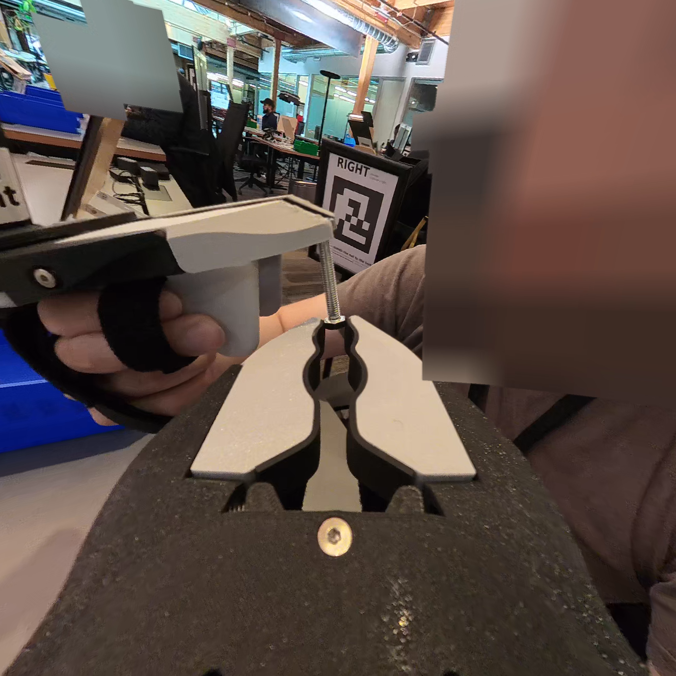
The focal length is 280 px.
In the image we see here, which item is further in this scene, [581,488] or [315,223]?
[581,488]

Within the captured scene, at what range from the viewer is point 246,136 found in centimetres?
437.6

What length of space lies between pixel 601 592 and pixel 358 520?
0.37 meters

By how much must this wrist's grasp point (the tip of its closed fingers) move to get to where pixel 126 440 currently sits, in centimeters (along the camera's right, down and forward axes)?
(-24.1, 12.6, 18.1)

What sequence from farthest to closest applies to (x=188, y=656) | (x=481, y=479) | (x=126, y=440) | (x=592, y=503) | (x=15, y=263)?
(x=126, y=440)
(x=592, y=503)
(x=15, y=263)
(x=481, y=479)
(x=188, y=656)

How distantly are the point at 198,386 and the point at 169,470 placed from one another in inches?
3.93

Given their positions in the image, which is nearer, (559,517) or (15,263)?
(559,517)

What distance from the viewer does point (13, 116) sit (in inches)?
50.34

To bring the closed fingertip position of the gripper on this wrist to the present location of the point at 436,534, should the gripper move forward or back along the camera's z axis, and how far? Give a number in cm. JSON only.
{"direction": "back", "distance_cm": 9.4}

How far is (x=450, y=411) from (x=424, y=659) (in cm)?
5.2

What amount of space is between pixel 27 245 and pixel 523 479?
0.564 ft

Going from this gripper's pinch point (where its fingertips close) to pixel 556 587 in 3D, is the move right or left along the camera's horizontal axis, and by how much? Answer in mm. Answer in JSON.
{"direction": "right", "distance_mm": 37}

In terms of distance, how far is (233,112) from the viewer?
1.93 metres

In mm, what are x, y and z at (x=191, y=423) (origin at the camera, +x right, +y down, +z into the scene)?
(-38, 22, 74)

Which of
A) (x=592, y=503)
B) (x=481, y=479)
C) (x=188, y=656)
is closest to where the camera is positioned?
(x=188, y=656)

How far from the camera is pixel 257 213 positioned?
10.1 centimetres

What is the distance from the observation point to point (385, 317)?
364mm

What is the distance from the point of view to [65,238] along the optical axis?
0.10 meters

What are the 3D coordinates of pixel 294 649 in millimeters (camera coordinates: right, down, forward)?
(-6, 42, 38)

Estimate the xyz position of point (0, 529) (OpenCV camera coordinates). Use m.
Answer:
(-0.288, 0.164, 0.242)

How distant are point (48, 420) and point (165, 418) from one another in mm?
234

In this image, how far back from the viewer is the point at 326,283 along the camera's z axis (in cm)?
12.3

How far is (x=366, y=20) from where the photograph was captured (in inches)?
194.64

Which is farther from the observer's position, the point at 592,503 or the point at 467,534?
the point at 592,503

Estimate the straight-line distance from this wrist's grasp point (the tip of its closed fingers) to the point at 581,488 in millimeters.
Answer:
265

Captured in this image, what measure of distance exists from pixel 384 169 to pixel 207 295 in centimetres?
65.4

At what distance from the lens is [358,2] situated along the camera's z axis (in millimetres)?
4816
